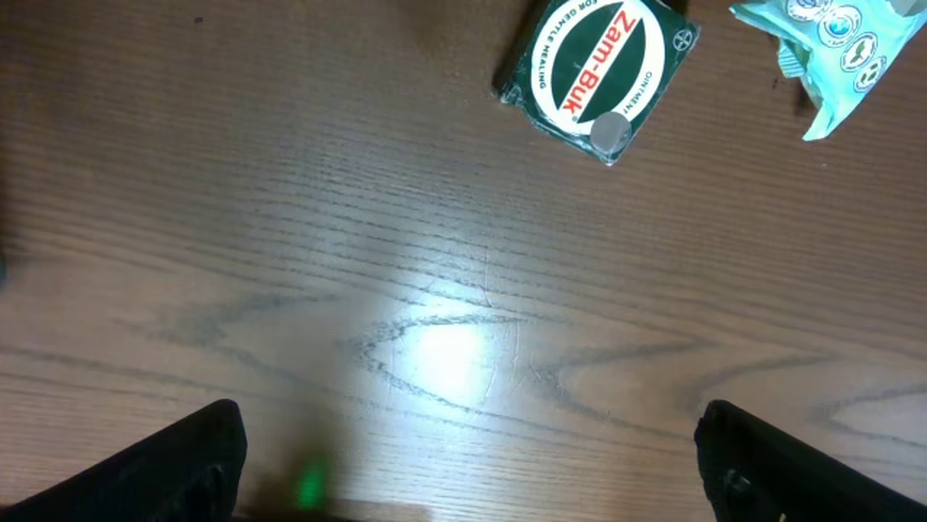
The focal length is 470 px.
What side-to-side motion aligns the claw with the green Zam-Buk tin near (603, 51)? Reply in plain English.
=> Should be 55 mm right.
wrist view, how much up or down to line the jaws with the green Zam-Buk tin? Reply in plain English.
=> That's 65 mm up, gripper frame.
What's the camera depth reading for the green Zam-Buk tin? Reply in plain English.
=> Roughly 187 mm.
